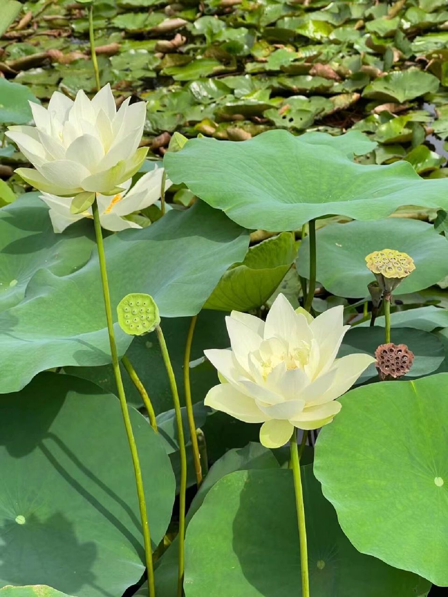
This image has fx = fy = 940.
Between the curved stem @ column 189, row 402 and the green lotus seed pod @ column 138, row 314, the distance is 0.32 meters.
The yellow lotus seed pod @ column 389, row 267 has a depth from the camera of 1.26 meters.
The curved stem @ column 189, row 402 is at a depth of 1.40 meters.
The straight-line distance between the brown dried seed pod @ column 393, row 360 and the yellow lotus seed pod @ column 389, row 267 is 0.12 meters.
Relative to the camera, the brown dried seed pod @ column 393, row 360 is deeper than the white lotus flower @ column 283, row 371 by 0.16 meters.
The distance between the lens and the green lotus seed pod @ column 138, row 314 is 1.11 meters.
